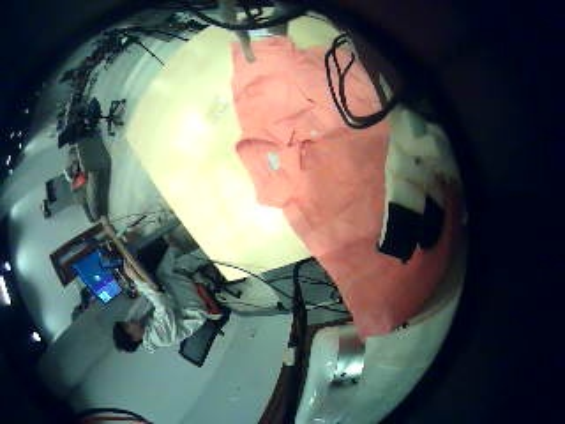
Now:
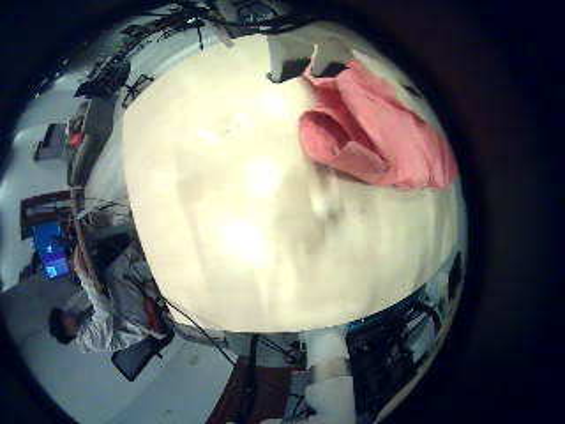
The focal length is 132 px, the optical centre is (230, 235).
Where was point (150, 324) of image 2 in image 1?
[207, 305]
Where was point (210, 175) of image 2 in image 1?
[220, 151]
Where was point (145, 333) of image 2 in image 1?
[204, 315]
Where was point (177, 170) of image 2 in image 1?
[195, 157]
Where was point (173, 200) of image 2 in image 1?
[200, 179]
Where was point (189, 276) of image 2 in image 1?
[229, 231]
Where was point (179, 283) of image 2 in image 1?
[223, 241]
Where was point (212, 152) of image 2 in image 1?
[216, 136]
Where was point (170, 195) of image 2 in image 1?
[196, 177]
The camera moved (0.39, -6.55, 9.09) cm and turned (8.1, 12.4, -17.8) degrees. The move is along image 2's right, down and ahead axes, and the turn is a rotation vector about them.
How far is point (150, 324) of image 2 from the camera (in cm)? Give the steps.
Match in image 1: (207, 305)
Lens distortion: too large to triangulate
Depth: about 84.7 cm
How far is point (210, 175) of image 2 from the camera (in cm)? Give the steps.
Match in image 1: (220, 151)
Lens distortion: too large to triangulate
Depth: about 21.9 cm
